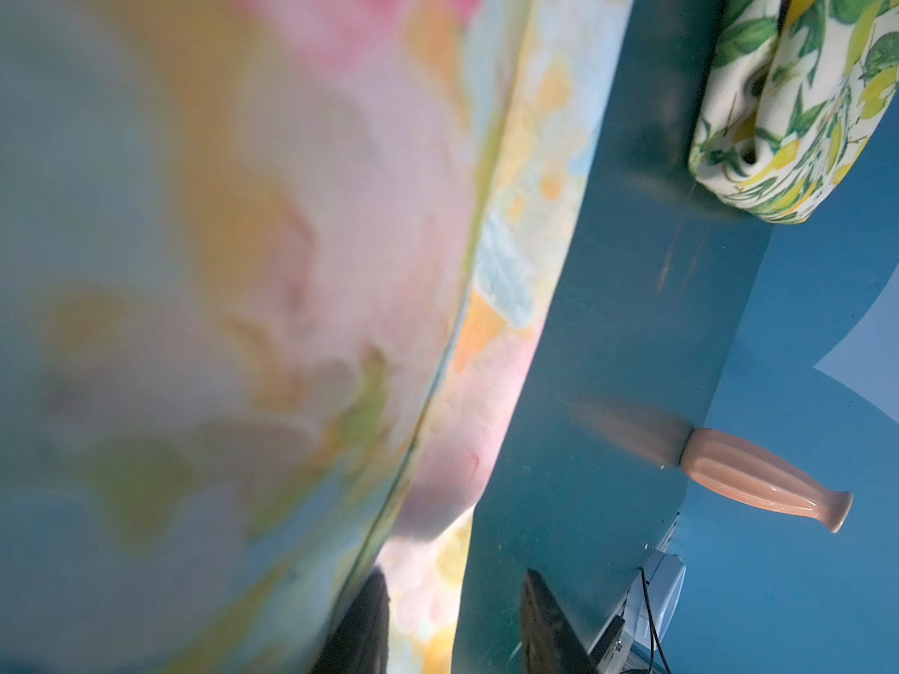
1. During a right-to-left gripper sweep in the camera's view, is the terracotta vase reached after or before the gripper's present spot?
before
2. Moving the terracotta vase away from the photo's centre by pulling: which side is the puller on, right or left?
right
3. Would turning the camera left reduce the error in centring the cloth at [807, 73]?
no
